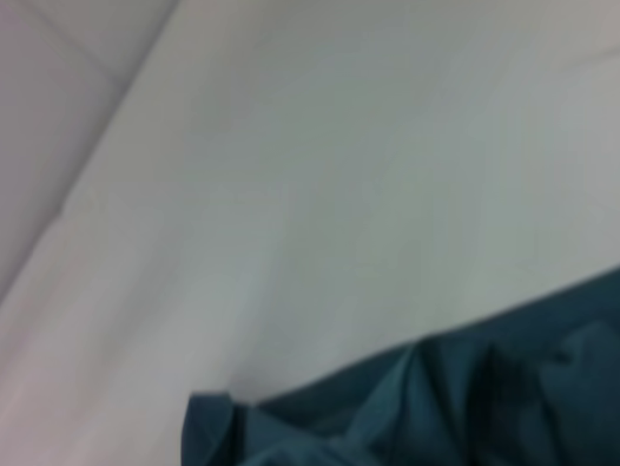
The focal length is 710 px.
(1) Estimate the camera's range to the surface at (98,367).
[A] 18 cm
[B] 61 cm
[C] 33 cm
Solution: [B] 61 cm
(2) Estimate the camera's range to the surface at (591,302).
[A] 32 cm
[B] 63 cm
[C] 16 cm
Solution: [A] 32 cm
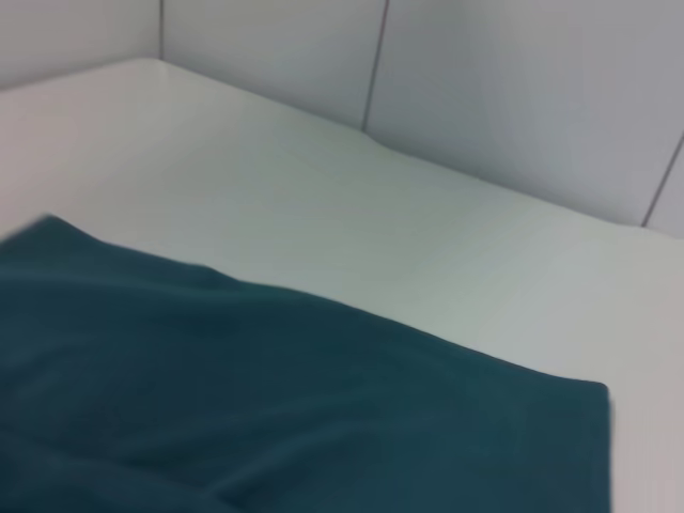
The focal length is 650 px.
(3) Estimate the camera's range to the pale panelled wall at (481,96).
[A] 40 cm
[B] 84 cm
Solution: [B] 84 cm
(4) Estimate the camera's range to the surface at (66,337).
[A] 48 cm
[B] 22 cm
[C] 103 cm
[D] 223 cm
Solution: [A] 48 cm
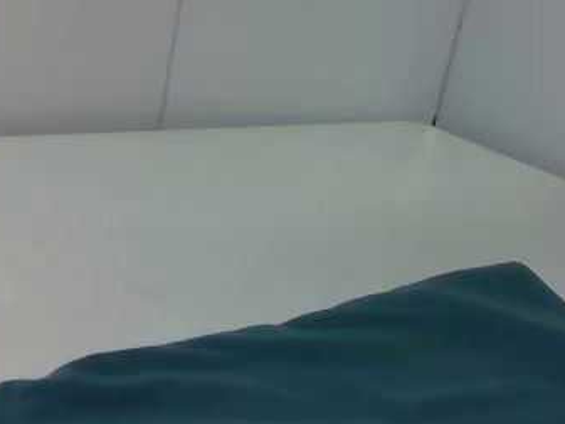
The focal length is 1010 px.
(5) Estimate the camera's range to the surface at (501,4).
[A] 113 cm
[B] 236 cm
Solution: [A] 113 cm
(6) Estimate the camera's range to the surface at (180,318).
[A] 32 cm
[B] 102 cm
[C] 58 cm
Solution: [C] 58 cm
